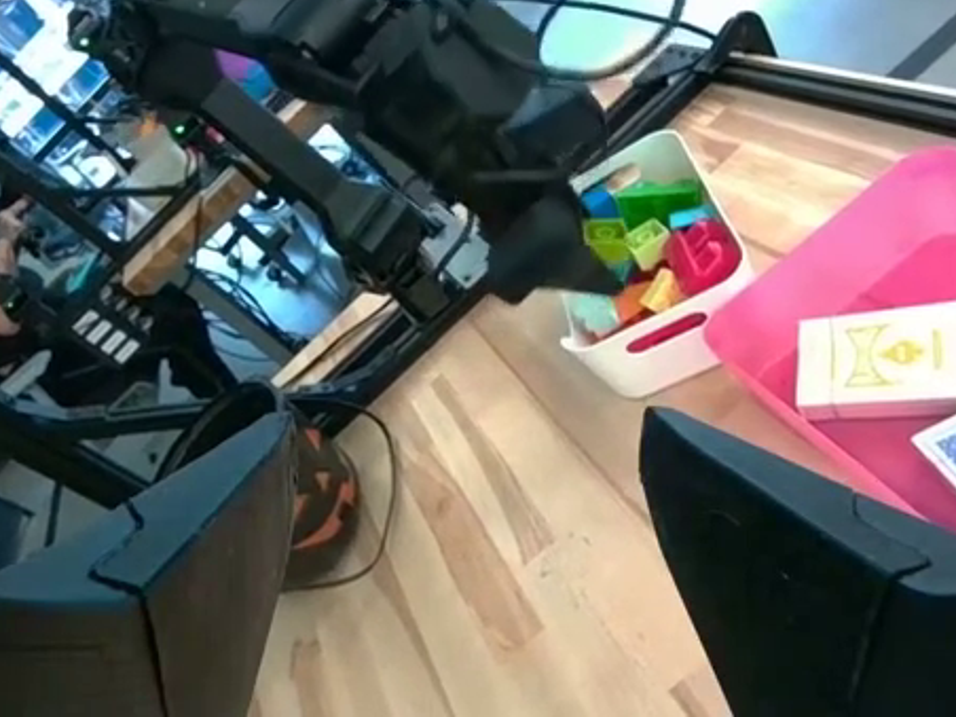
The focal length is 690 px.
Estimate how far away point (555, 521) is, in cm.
51.3
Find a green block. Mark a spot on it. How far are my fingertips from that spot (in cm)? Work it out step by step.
Where the fingertips would meet: at (484, 448), depth ≈ 10.9 cm
Green block: at (648, 199), depth ≈ 56.2 cm
Ahead = object depth − fingertip depth = 56.2 − 10.9 = 45.3 cm
Right of the fingertips ≈ 17.7 cm
Down from the fingertips ≈ -12.5 cm
Total distance = √(ahead² + right² + down²) = √(45.3² + 17.7² + (-12.5)²) = 50.2 cm
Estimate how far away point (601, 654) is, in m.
0.433
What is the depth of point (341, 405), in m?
0.733
